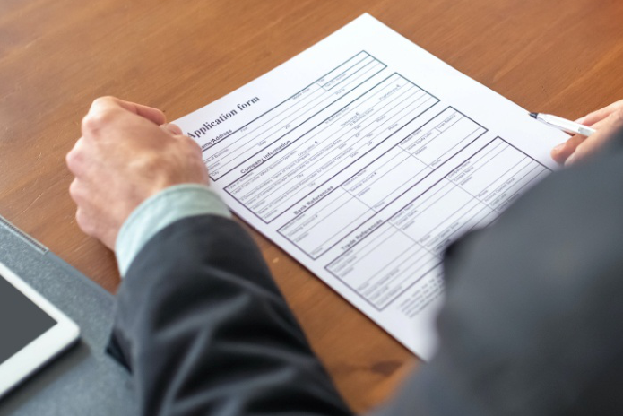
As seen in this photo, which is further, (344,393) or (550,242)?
(344,393)

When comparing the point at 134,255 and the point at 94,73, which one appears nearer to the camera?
the point at 134,255

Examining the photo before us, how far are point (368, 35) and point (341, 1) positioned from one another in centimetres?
7

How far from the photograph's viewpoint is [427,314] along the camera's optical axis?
2.39ft

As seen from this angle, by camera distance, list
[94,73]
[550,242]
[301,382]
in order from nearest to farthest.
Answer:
[550,242] → [301,382] → [94,73]

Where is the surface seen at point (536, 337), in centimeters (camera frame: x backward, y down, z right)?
(-36, 5, 9)

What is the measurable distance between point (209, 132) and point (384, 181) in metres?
0.18

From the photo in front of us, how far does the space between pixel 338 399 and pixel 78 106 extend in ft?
1.43

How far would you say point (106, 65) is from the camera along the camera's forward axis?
0.97 meters

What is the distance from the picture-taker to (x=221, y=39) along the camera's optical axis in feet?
3.22

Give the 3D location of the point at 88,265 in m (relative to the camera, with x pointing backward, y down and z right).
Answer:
(-0.80, 0.05, -0.18)

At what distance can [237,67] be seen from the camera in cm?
95

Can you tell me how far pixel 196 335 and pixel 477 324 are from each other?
11.9 inches

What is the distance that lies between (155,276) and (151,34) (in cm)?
39

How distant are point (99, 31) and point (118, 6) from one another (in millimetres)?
44

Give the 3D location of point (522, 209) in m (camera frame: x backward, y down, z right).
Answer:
(-0.41, 0.00, 0.09)

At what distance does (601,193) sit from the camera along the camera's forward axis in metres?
0.37

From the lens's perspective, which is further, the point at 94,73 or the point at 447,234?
the point at 94,73

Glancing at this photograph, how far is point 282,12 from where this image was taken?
1004 mm

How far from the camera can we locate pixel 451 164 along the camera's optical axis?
2.72 feet

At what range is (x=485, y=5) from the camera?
985 mm

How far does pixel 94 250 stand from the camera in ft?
2.67

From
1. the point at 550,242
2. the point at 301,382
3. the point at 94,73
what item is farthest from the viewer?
the point at 94,73
